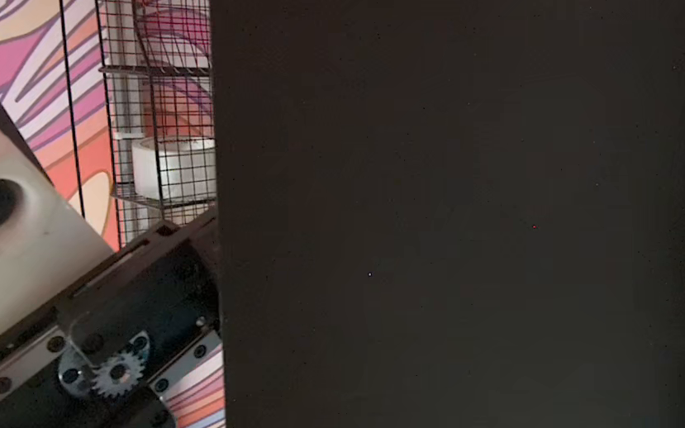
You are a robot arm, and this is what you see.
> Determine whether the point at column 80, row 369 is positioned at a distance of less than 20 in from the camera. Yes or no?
yes
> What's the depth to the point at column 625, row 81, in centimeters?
20.3 cm
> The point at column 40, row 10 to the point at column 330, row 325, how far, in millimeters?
635 mm
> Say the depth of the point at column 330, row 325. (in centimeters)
17.7 cm
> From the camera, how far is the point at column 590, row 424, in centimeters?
22.4 cm
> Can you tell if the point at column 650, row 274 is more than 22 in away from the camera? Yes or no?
no
